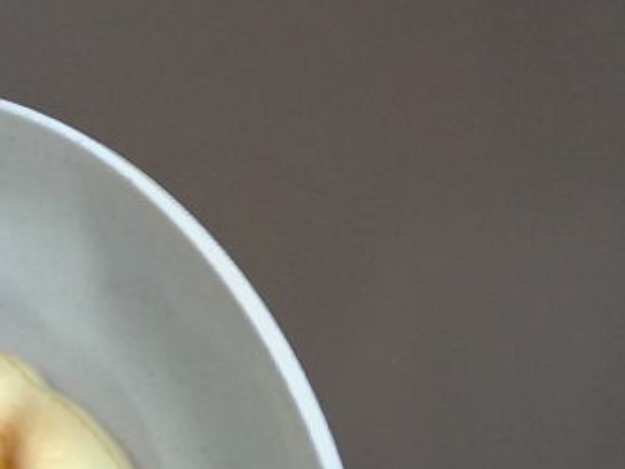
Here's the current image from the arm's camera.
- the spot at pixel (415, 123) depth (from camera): 11.6 inches.
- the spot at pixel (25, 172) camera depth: 7.2 inches.
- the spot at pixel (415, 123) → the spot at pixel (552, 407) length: 4.0 inches.
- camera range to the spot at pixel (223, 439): 7.1 inches.
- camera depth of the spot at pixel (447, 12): 11.3 inches.
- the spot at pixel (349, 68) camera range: 11.9 inches.
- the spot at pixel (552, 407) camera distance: 11.3 inches.
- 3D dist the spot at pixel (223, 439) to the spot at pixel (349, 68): 6.3 inches.
